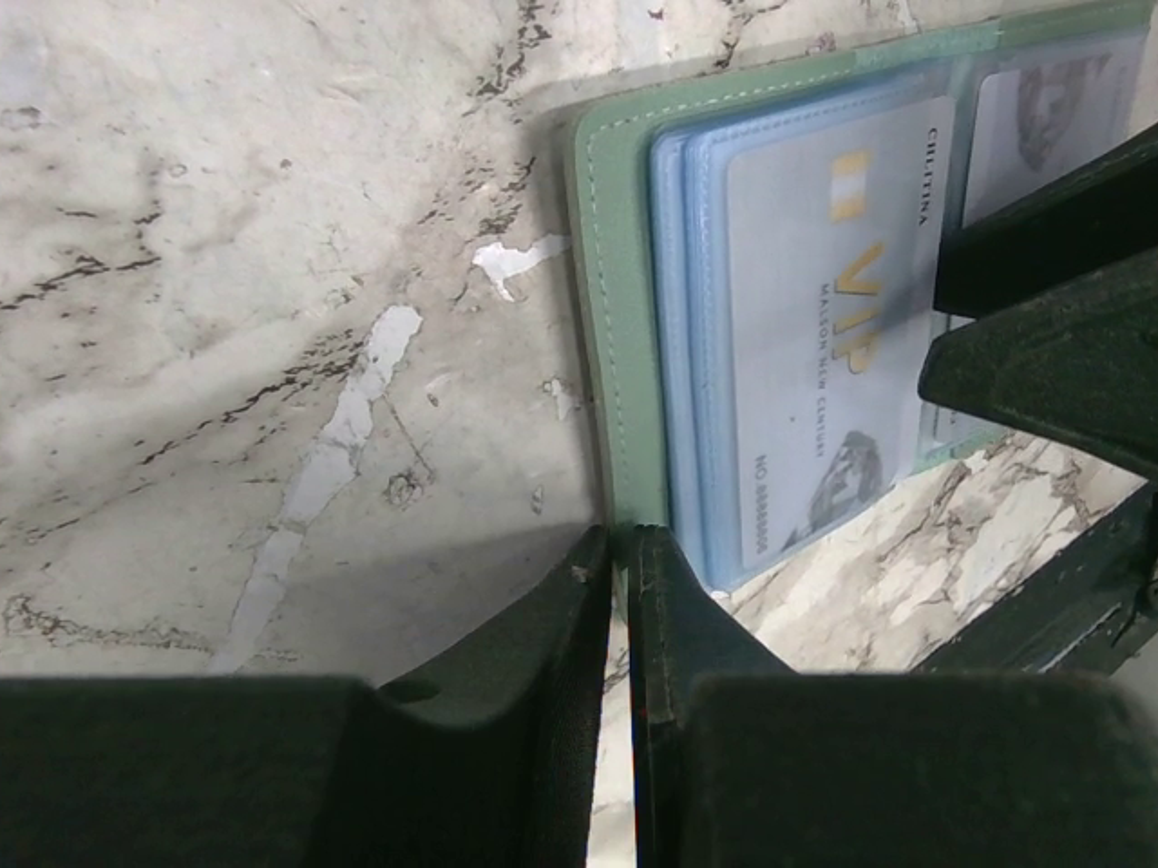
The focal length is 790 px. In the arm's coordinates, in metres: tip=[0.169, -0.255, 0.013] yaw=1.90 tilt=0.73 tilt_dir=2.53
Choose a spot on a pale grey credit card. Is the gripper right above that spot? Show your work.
Pale grey credit card: at (836, 190)
Going straight down, the gripper lands at: (608, 529)
Offset right in the picture ≈ 0.041 m
Offset up in the picture ≈ 0.061 m
Picture right, in the arm's axes = (cos(yaw), sin(yaw)) = (cos(1.90), sin(1.90)) = (-0.323, 0.946)
Picture up, in the arm's axes = (-sin(yaw), cos(yaw)) = (-0.946, -0.323)
Move = offset right × picture right + offset up × picture up = 0.041 × (-0.323, 0.946) + 0.061 × (-0.946, -0.323) = (-0.071, 0.019) m
New position = tip + move = (0.169, -0.255) + (-0.071, 0.019) = (0.098, -0.236) m
Length of the move = √((-0.071)² + 0.019²) = 0.073 m
Lined up (within 0.02 m)? 0.073 ≥ 0.02, so no
